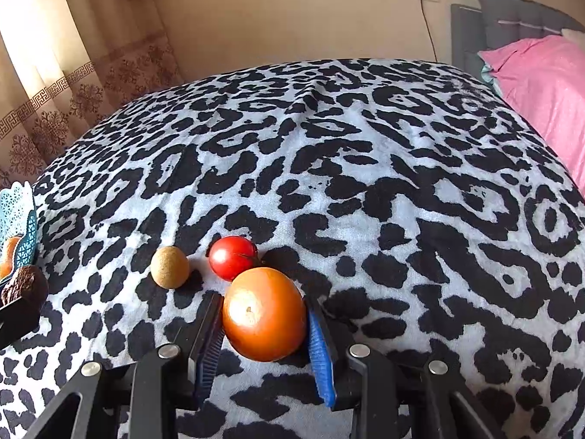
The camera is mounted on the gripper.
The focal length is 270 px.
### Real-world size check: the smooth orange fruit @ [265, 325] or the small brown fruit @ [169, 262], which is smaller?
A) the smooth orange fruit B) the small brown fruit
B

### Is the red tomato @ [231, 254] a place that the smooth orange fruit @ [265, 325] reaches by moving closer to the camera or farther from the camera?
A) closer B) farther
B

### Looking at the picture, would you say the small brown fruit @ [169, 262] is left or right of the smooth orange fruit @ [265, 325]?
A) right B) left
B

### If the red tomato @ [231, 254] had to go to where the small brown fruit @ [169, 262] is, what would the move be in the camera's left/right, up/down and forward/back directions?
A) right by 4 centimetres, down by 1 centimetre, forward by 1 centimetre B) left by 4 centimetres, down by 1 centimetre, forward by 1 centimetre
B

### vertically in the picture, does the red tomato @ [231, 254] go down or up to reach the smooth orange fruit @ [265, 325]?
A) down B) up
A

